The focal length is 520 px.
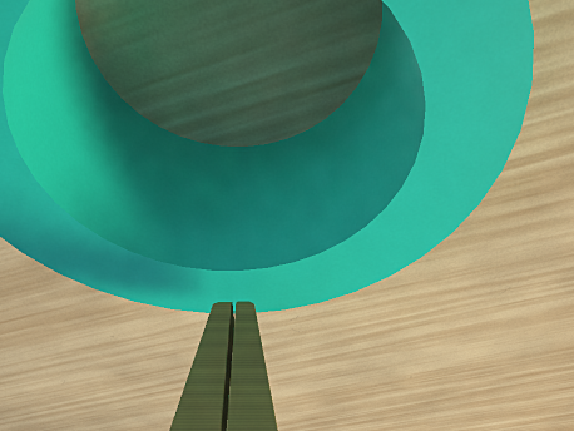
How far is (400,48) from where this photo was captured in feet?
0.364

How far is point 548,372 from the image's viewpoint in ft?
0.879

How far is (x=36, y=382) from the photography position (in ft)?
0.852

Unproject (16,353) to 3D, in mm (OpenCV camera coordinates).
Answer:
(-125, 64, 240)

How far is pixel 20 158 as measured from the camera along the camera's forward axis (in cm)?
9.8

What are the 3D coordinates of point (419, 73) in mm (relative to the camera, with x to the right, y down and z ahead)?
(23, -25, 92)

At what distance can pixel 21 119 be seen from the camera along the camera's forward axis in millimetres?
98

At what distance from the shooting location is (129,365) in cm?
25.0

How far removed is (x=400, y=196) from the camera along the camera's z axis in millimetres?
109

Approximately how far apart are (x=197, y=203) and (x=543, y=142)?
10.7 cm

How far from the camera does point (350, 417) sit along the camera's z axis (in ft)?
0.984

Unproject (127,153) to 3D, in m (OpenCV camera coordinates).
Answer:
(-0.042, -0.016, 0.136)

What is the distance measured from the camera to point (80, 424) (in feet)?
0.970
